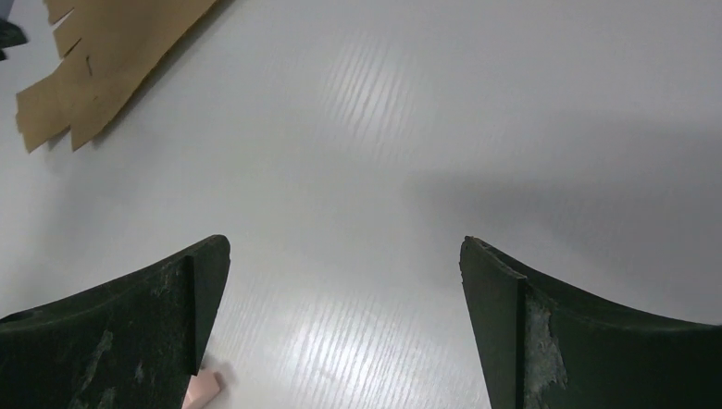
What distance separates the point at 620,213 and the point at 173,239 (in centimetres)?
29.9

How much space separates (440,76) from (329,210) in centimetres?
10.5

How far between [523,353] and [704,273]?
13.3 cm

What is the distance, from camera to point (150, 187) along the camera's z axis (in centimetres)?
33.6

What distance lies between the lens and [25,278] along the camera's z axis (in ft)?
1.331

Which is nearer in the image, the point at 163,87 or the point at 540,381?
the point at 540,381

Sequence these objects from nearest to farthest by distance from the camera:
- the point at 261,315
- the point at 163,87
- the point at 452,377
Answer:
the point at 452,377 < the point at 261,315 < the point at 163,87

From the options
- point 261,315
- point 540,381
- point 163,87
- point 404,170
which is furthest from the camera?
point 163,87

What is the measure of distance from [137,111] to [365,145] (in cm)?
23.7

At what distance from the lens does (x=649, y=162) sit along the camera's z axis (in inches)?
7.20

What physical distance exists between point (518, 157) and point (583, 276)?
0.065 m

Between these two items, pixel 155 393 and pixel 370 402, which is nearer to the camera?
pixel 155 393

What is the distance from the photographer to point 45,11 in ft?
1.533

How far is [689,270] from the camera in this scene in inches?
6.76

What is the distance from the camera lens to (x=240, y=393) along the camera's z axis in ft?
0.878

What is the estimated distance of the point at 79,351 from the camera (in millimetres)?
70

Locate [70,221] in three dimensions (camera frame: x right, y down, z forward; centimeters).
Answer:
(-28.0, 1.6, 38.3)

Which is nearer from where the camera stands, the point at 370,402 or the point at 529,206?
the point at 529,206

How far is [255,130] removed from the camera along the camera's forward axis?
292 millimetres

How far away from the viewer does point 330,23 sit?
0.274 meters

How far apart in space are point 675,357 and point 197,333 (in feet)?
0.375

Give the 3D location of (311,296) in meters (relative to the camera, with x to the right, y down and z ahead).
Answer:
(-0.031, 0.058, 0.253)

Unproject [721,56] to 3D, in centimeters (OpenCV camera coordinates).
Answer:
(16.0, -6.5, 17.6)
